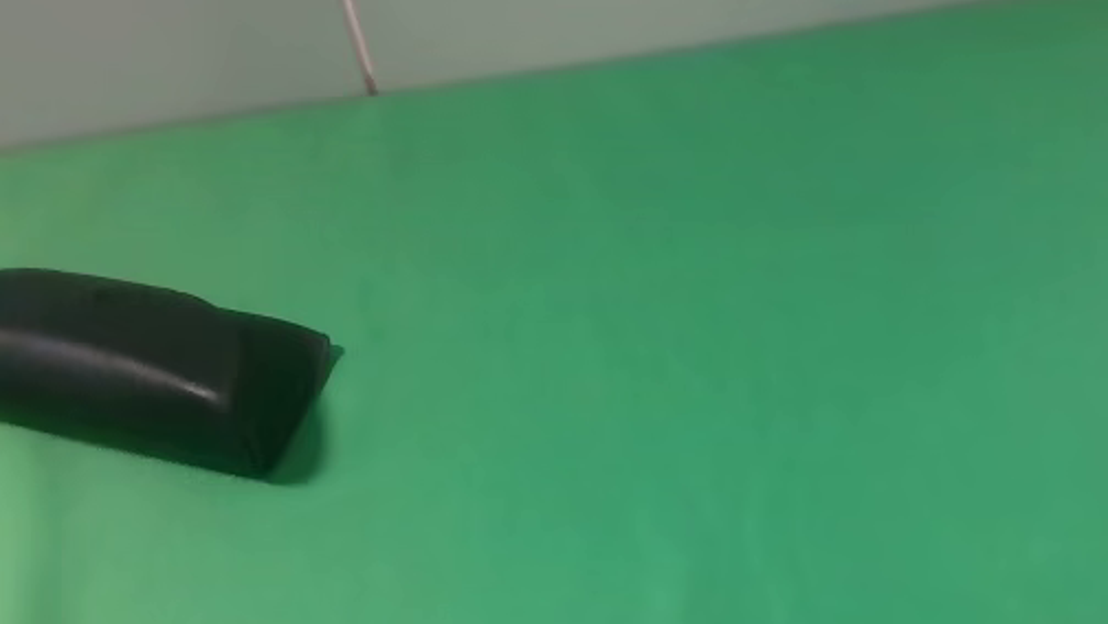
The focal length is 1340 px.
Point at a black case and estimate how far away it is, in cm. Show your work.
Pixel: (170, 374)
Endpoints: (131, 448), (168, 290)
Size in pixels = √((168 - 131)² + (448 - 290)²) = 162 px
Physical size ≈ 6.0 cm
Distance = focal length × physical size / size in pixels = 1340 × 6.0 / 162 = 49.6 cm
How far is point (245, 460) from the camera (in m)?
0.49
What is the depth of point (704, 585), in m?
0.46
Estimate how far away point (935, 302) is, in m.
0.55
